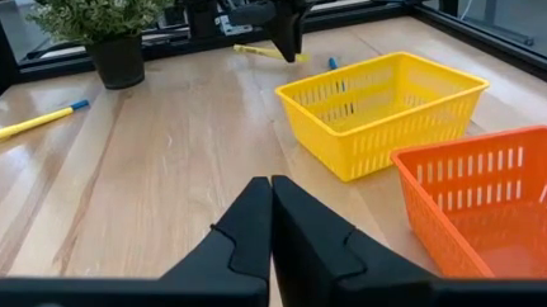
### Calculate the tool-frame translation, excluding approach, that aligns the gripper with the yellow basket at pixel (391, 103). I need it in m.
0.163 right and 0.078 down

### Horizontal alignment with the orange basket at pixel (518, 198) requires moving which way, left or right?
right

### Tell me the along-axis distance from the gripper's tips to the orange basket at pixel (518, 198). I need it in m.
0.154

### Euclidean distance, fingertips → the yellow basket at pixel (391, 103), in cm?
36.6

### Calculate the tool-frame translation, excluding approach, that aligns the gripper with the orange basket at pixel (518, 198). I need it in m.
0.195 right and 0.096 down

